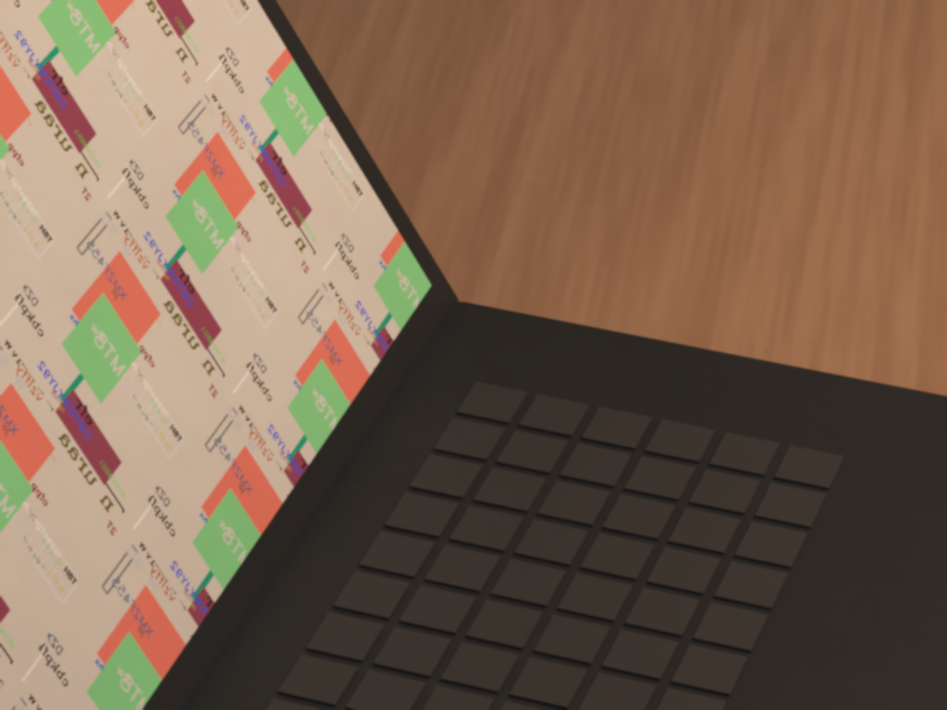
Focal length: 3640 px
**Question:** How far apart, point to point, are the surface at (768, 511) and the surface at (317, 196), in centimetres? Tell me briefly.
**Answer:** Looks like 16.2 cm.

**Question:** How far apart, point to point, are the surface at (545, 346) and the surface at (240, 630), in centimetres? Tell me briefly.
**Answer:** Looks like 15.7 cm.

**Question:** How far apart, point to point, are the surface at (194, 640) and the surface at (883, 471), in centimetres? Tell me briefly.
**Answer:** Looks like 20.5 cm.

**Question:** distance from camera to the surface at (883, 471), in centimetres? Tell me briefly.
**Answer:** I'd estimate 102.4 cm.

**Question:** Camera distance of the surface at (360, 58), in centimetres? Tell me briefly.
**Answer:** 124.3 cm, roughly.

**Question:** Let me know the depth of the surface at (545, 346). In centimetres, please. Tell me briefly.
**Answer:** Its depth is about 107.7 cm.

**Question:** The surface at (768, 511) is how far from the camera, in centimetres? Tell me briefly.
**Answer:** Close to 100.7 cm.

